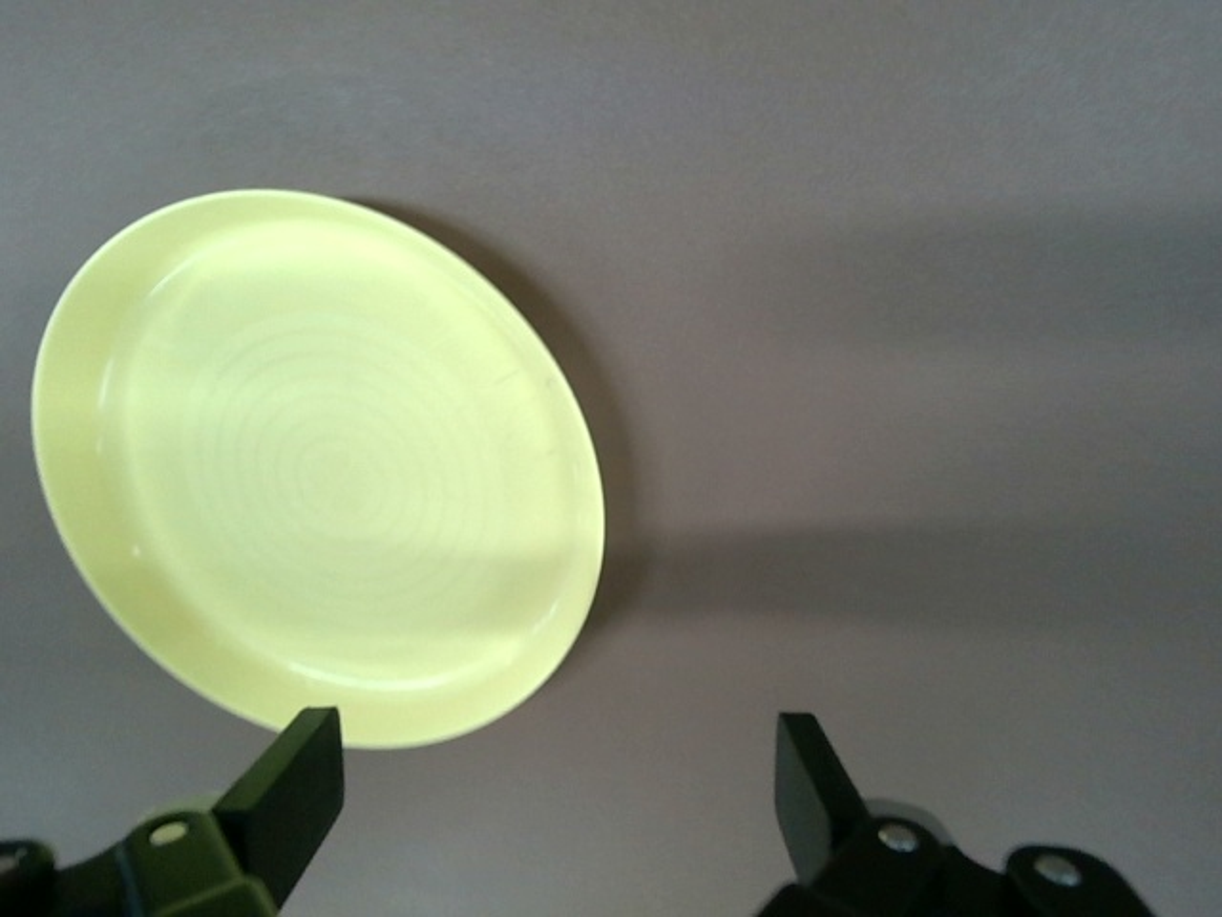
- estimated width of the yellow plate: 0.18 m
